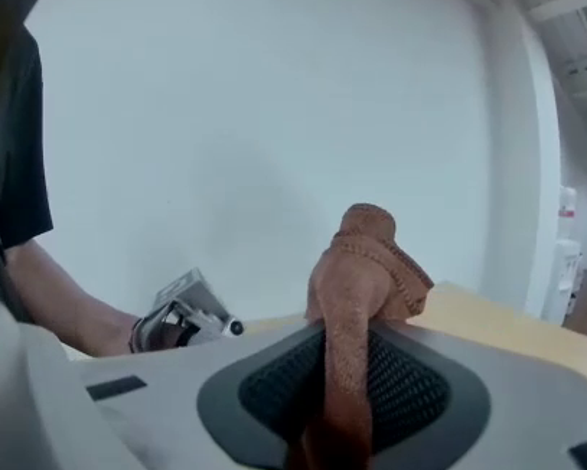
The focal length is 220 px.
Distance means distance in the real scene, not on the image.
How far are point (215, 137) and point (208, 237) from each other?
0.955 ft

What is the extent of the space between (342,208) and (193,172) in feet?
1.580

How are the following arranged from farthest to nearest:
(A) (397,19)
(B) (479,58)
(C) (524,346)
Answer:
(B) (479,58), (A) (397,19), (C) (524,346)

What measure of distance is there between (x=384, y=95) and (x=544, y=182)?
109.5 centimetres

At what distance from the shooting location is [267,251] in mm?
704

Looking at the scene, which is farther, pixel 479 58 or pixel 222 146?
pixel 479 58

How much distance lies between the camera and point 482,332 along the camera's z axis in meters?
0.511

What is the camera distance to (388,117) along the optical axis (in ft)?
2.297

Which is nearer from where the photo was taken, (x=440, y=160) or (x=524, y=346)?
(x=524, y=346)

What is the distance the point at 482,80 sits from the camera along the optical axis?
0.760m

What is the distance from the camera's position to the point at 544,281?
33.70 inches

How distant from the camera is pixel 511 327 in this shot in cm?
48.0

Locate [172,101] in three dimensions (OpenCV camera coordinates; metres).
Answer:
(-0.379, -0.375, 0.563)

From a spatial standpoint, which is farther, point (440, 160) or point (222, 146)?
point (440, 160)

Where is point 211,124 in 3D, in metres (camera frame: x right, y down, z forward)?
(-0.255, -0.315, 0.599)

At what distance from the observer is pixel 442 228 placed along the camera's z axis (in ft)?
2.798

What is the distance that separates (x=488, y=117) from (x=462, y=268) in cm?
92.3

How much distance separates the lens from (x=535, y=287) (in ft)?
2.688

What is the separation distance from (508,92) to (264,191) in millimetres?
1525

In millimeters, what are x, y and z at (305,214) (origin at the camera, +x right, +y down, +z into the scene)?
(36, -67, 706)

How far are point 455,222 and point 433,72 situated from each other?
0.751 meters

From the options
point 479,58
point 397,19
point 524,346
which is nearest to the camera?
point 524,346

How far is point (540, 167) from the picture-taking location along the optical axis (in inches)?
26.17
